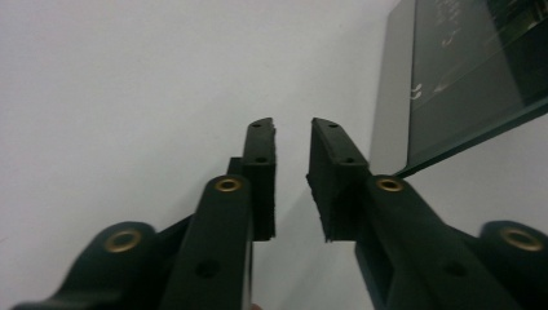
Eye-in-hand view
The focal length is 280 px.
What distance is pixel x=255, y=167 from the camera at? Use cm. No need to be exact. I'd estimate 8 cm.
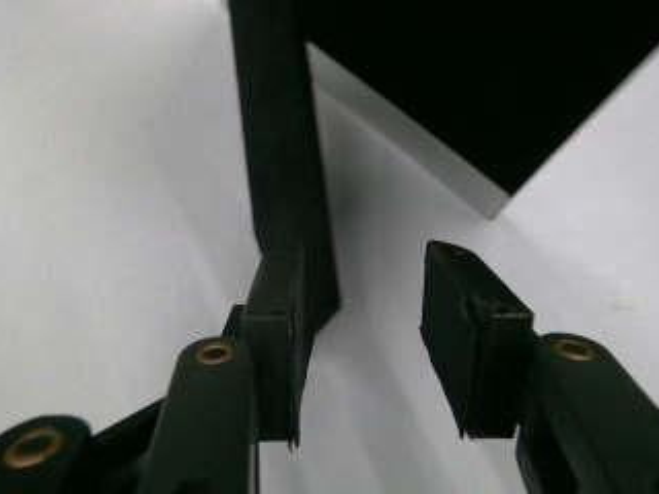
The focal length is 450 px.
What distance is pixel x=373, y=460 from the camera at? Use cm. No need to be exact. I'd estimate 15 cm.
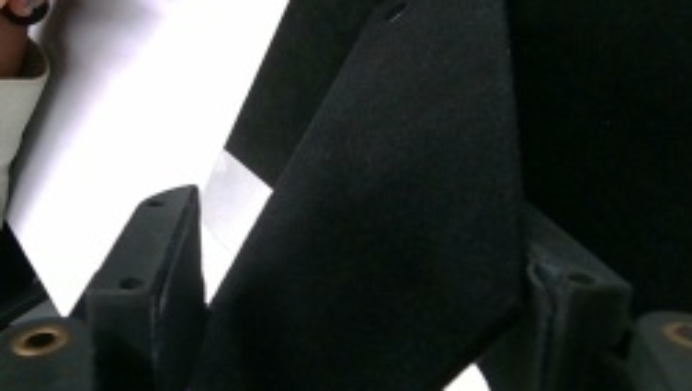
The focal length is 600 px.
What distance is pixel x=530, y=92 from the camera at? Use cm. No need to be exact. I'd estimate 15 cm.
